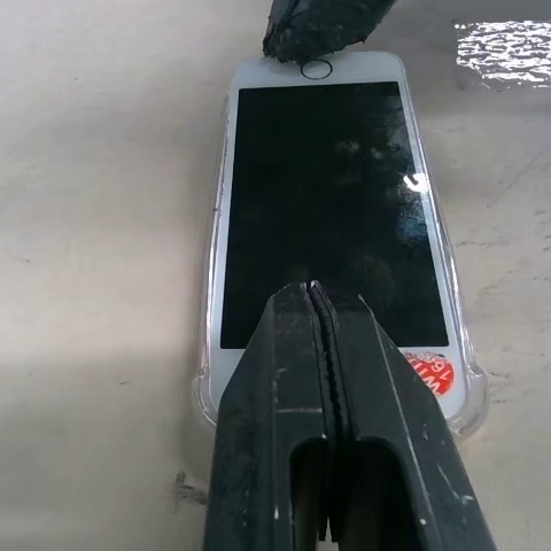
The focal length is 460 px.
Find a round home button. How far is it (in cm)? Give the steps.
Location: (316, 69)
Opposite edges: (301, 69), (332, 69)
Span in the image = 332 - 301 = 31 px
True span ≈ 1.0 cm
Distance from the camera = focal length × true span / span in the image = 460 × 1.0 / 31 = 14.8 cm
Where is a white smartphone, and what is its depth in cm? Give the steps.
Location: (326, 200)
Opposite edges: (212, 232), (448, 244)
Span in the image = √((448 - 212)² + (244 - 232)²) = 236 px
True span ≈ 6.2 cm
Distance from the camera = focal length × true span / span in the image = 460 × 6.2 / 236 = 12.1 cm
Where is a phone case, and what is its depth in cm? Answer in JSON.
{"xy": [431, 366], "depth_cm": 10.0}
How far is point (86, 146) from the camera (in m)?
0.157
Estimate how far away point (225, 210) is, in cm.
12.6
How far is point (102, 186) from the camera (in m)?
0.145
